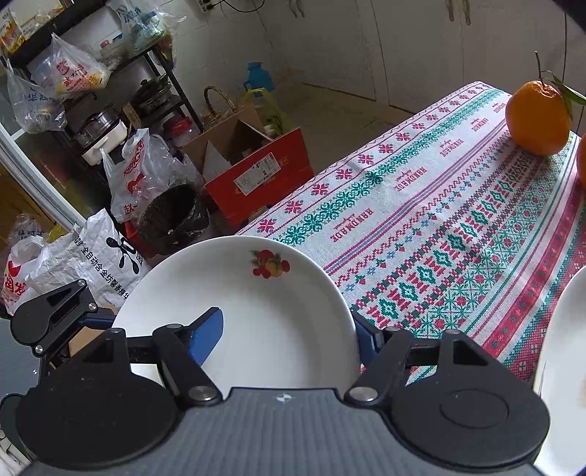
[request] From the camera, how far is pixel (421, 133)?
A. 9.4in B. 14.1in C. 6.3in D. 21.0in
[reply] A
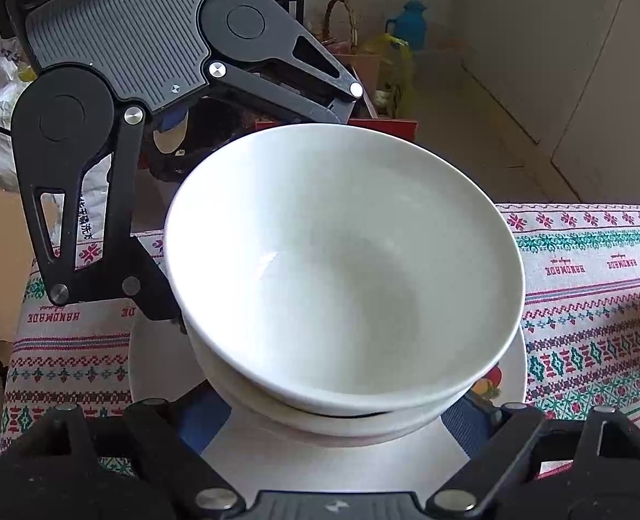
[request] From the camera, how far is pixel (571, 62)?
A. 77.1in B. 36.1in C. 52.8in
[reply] B
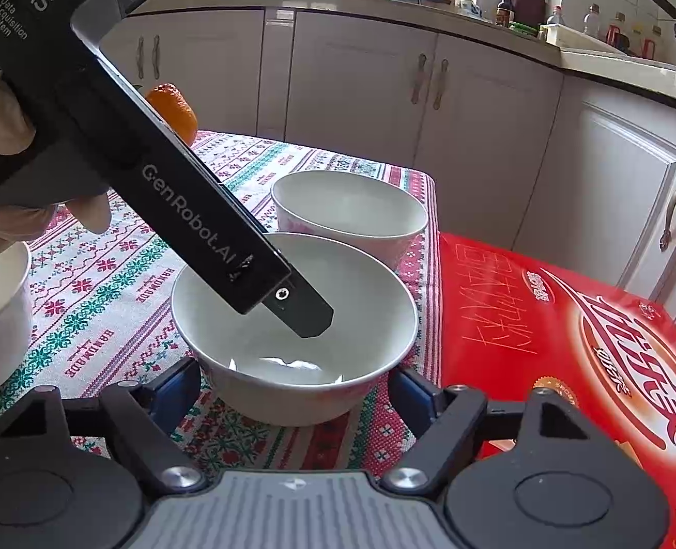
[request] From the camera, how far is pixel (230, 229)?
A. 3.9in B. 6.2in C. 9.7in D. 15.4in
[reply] A
